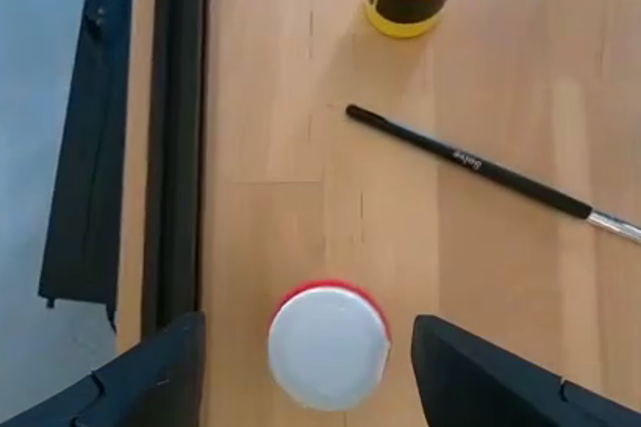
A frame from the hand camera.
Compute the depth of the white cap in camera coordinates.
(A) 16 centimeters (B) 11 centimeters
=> B
